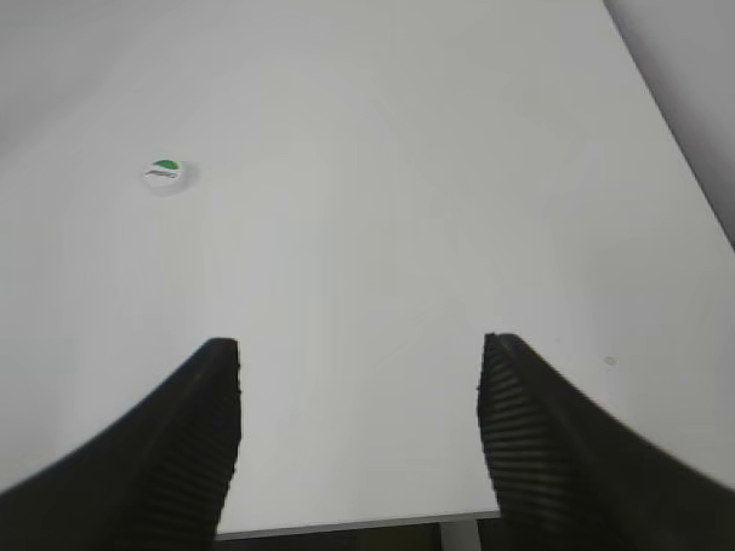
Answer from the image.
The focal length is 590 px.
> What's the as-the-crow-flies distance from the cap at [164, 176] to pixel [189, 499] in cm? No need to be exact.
Around 41 cm.
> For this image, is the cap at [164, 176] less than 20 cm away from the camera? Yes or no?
No.
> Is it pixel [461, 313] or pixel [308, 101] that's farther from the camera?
Pixel [308, 101].
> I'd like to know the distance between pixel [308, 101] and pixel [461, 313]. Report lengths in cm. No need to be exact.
Around 24 cm.
